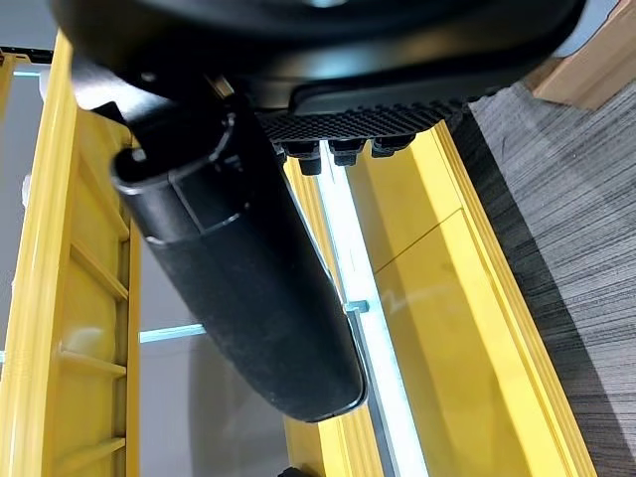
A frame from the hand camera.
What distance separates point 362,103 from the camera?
0.065 metres
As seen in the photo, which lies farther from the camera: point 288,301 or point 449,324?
point 449,324
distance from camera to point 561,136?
0.687 metres
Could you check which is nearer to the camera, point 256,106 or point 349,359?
point 256,106
